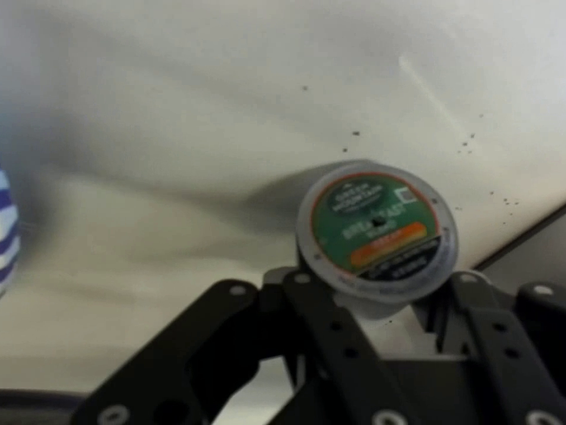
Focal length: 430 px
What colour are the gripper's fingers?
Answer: Black
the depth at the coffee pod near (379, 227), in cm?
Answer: 13.7 centimeters
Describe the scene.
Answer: A black gripper is at a used-looking coffee pod with a Green Mountain label and a hole in its lid. The pod is above a pale surface scattered with a few small dark specks. Part of a blue and white striped object shows at the left edge.
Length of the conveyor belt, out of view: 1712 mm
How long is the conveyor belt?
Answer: The conveyor belt is 1712 mm long.
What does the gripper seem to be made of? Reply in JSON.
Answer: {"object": "gripper", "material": "black plastic or metal"}
